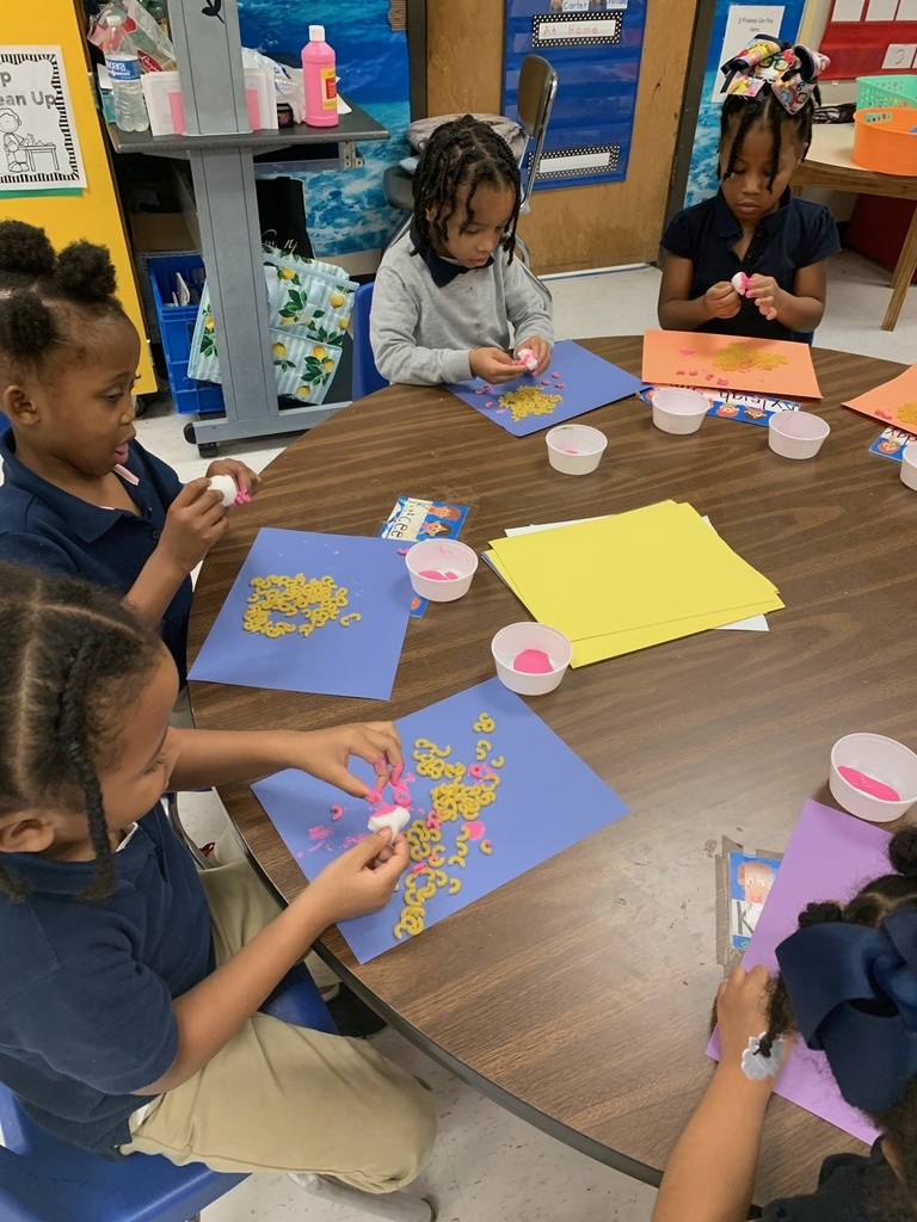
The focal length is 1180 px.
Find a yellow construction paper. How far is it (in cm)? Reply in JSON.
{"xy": [631, 572], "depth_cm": 131.1}
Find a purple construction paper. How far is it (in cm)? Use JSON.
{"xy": [512, 821], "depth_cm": 104.7}
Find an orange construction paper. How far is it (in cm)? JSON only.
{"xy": [728, 363], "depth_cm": 171.7}
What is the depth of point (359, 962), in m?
0.955
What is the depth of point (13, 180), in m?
2.347
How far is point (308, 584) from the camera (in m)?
1.287
